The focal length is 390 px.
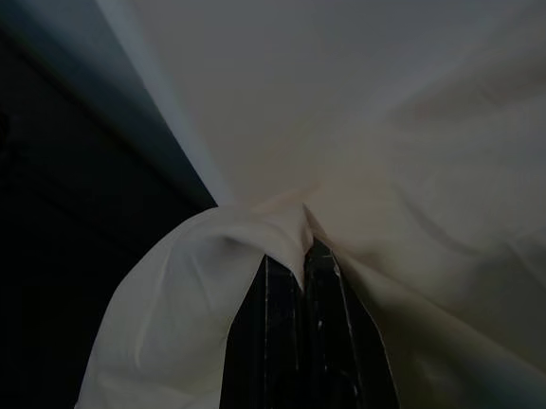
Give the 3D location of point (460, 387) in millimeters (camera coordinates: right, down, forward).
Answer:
(39, 38, 79)

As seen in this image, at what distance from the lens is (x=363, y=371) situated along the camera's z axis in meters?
0.068

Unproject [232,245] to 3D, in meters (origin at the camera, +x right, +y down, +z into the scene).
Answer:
(-0.010, 0.010, 0.097)

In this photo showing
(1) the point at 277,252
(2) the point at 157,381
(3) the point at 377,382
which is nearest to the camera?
(3) the point at 377,382

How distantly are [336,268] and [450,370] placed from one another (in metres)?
0.033

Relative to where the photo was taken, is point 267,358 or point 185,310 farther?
point 185,310

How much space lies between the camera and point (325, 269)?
88 millimetres

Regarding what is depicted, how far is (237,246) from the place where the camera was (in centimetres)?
9.7

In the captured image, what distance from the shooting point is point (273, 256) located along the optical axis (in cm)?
9.7

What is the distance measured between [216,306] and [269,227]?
32mm

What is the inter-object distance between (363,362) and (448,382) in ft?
0.085

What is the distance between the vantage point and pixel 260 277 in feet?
0.268

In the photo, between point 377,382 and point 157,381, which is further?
point 157,381

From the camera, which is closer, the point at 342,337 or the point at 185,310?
the point at 342,337

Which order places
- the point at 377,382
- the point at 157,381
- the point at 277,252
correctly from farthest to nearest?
the point at 157,381
the point at 277,252
the point at 377,382

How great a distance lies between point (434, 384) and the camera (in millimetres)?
81

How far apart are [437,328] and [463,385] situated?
0.013m

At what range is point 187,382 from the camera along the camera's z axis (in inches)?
4.78

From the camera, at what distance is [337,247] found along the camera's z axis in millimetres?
106

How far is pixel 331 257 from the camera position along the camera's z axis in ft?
0.298

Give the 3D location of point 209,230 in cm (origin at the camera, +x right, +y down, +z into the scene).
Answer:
(-1.6, 0.7, 10.0)

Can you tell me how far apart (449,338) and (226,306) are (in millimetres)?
55
